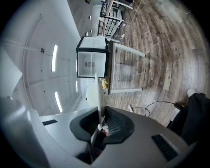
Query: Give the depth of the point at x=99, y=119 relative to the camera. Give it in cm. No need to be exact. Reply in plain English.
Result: The distance between the lens and the point at x=99, y=119 is 9 centimetres.
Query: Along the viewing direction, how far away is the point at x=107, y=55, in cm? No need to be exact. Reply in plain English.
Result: From the lens, the point at x=107, y=55 is about 71 centimetres away.
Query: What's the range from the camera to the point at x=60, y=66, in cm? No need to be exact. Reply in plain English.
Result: The distance from the camera to the point at x=60, y=66 is 266 centimetres.
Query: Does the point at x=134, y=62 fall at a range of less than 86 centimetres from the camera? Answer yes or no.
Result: no
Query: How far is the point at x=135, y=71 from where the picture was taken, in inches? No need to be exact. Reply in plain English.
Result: The point at x=135, y=71 is at a depth of 45 inches.
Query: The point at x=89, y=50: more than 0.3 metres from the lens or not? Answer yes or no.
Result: yes
